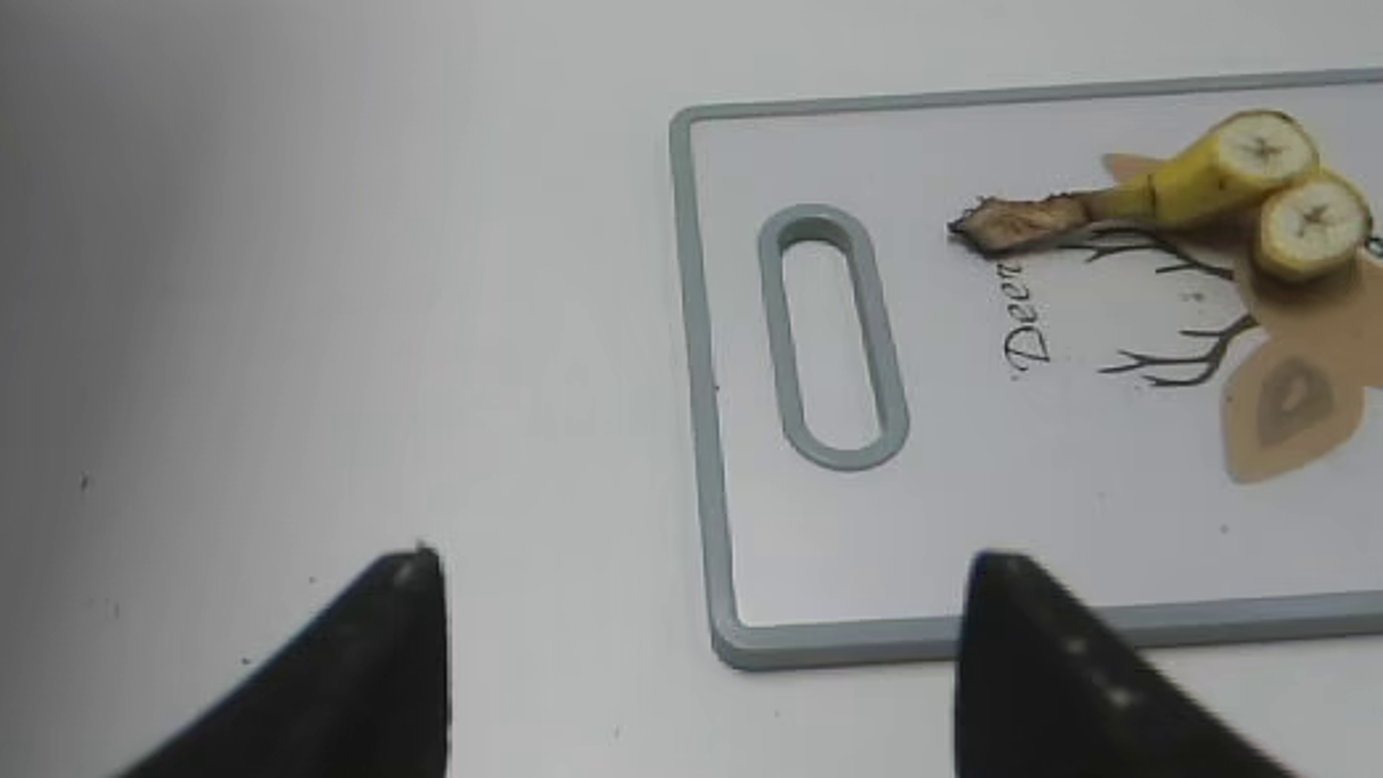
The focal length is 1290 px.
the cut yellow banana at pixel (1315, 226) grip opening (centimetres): 4.0
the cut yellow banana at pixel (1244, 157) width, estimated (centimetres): 2.5
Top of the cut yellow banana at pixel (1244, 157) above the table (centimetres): 4.1
